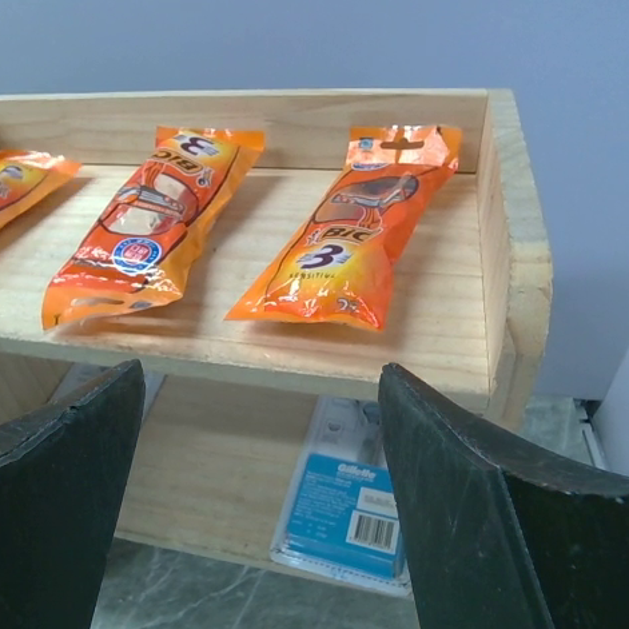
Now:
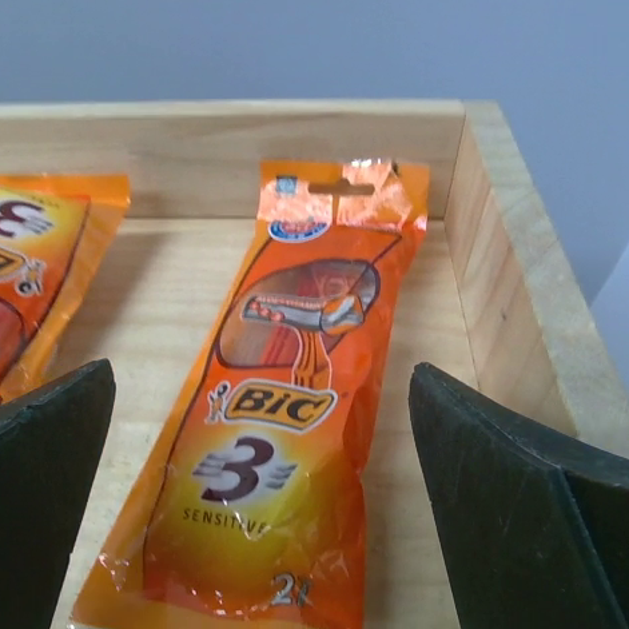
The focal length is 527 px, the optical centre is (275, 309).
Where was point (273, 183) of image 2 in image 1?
[357, 141]
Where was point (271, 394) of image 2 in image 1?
[344, 229]
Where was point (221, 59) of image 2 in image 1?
[327, 85]
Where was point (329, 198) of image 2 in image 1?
[393, 150]
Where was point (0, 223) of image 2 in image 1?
[190, 147]
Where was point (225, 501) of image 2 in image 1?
[313, 268]
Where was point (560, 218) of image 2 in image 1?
[608, 226]
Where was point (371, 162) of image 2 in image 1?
[423, 126]
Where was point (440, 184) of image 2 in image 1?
[471, 146]
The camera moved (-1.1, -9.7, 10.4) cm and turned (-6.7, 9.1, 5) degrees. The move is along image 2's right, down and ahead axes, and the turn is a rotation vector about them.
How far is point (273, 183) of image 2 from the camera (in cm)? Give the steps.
Match in image 1: (357, 141)
Lens distortion: small
With the camera's turn undone = (357, 141) rotated by (6.7, -9.1, -5) degrees = (256, 69)
Disparity in y = 69 - 183 = -114 px
Pixels from centre = 69 - 309 = -240 px
Depth = (focal length · move down - pixels from centre · move ahead) / disparity = (527 · (-9.7) - (-240) · 10.4) / (-114) = (-5111.9 - (-2496)) / (-114) = -2615.9 / (-114) = 22.9 cm
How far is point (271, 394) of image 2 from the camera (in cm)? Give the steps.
Match in image 1: (344, 229)
Lens distortion: small
With the camera's turn undone = (344, 229) rotated by (6.7, -9.1, -5) degrees = (251, 163)
Disparity in y = 163 - 394 = -231 px
Pixels from centre = 163 - 309 = -146 px
Depth = (focal length · move down - pixels from centre · move ahead) / disparity = (527 · (-9.7) - (-146) · 10.4) / (-231) = (-5111.9 - (-1518.4)) / (-231) = -3593.5 / (-231) = 15.6 cm
